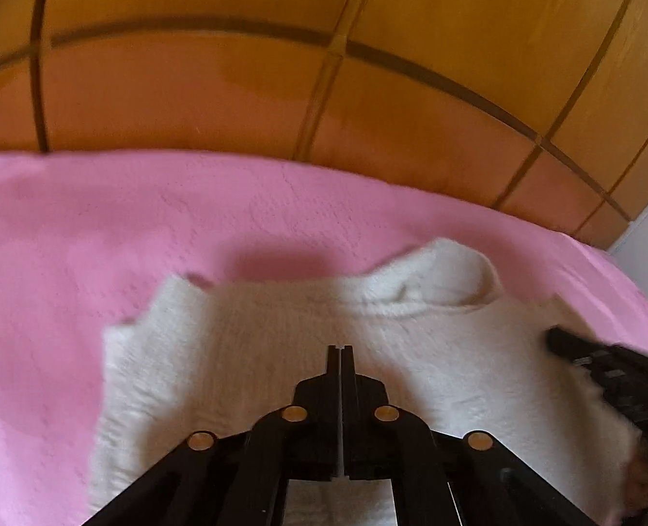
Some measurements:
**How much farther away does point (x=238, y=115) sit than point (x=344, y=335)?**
13.5 cm

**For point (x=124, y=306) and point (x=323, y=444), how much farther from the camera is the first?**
9.9 cm

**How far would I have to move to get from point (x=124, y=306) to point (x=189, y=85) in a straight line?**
25.7 cm

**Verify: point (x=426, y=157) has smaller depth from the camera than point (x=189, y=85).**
no

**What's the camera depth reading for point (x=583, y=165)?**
42.8 cm

